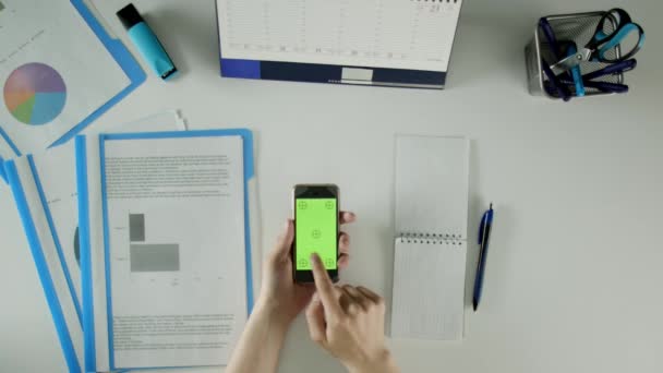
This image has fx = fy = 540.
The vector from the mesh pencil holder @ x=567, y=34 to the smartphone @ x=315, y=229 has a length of 42.4 cm.
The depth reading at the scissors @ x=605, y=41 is 66.7 cm.
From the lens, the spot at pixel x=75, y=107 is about 74.1 cm away.
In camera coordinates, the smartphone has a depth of 69.8 cm.
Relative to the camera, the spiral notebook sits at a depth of 74.3 cm.
